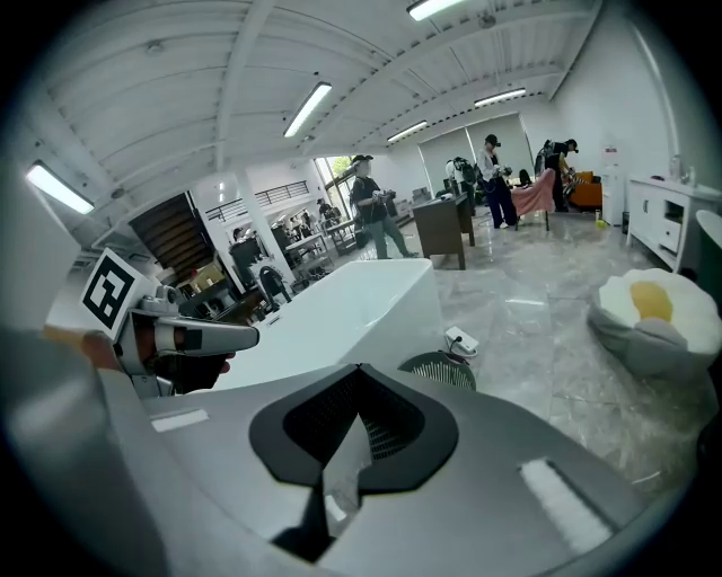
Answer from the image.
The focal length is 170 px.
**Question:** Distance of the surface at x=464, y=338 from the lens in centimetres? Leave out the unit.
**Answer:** 92.1

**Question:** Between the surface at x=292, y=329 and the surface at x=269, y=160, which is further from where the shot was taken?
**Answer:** surface at x=269, y=160

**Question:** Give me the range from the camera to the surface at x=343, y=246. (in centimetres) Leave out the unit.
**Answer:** 402.8

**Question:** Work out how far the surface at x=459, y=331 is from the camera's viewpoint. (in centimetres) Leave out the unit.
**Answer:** 98.2

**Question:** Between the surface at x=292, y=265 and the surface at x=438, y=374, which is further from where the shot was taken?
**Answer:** surface at x=292, y=265

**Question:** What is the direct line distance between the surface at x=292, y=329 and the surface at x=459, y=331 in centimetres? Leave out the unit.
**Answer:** 104.9

